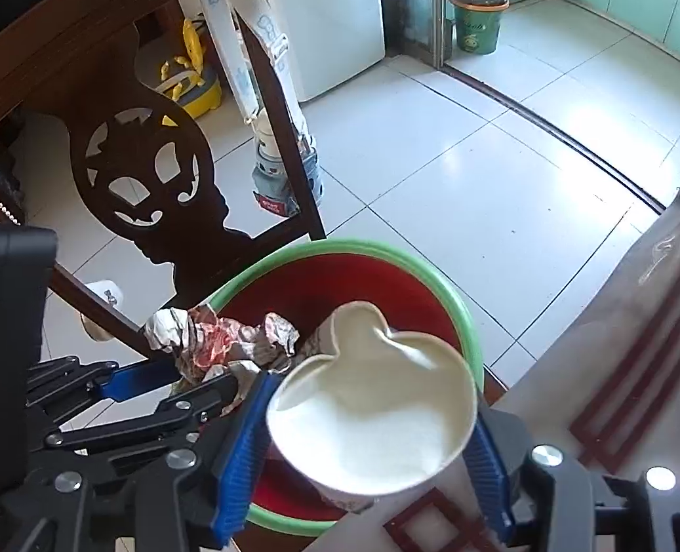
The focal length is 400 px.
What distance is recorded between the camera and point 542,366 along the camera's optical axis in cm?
22.3

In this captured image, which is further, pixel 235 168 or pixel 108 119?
pixel 235 168

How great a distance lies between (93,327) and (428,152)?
1.14m

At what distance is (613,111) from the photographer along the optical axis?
1.29m

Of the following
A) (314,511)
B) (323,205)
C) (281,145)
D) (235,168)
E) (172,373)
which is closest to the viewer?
(172,373)

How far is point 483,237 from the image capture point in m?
1.11

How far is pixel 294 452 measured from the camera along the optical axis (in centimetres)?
8.8

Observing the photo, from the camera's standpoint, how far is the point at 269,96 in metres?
0.44

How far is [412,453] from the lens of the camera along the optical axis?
86 mm

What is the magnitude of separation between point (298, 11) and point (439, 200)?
838 millimetres

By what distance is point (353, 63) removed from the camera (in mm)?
1520

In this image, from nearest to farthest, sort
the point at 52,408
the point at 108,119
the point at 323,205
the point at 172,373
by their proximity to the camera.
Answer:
1. the point at 52,408
2. the point at 172,373
3. the point at 108,119
4. the point at 323,205

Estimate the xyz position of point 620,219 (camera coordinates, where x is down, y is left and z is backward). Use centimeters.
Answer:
(-18.4, -88.9, -105.4)

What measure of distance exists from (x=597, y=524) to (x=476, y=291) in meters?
1.02

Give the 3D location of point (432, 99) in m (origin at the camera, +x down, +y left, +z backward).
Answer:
(-0.691, -0.353, -1.440)

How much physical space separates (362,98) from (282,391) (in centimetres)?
158.1

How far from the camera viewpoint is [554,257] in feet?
3.40

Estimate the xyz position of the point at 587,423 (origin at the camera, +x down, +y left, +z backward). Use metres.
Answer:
(0.082, -0.135, -0.181)

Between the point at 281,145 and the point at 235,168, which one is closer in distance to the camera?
the point at 281,145

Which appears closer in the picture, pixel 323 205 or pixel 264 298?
pixel 264 298

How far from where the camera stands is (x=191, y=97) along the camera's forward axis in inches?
59.50

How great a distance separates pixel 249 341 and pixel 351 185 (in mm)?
1111

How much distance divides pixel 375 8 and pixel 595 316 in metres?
1.59
